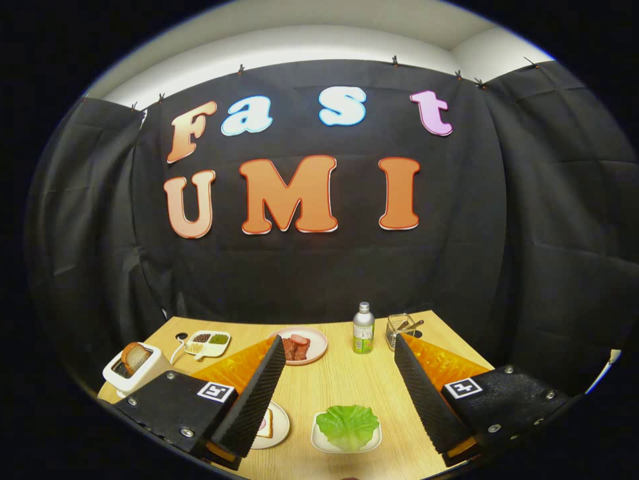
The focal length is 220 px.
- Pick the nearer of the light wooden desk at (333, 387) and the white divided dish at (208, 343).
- The light wooden desk.
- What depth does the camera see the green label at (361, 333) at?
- 21.6 inches.
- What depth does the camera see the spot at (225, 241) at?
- 33.8 inches.
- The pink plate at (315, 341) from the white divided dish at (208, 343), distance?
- 14.9 inches.
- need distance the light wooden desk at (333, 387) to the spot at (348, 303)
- 17.3 inches.
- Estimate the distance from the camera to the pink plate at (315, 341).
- 25.9 inches.
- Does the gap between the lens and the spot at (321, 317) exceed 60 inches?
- No.
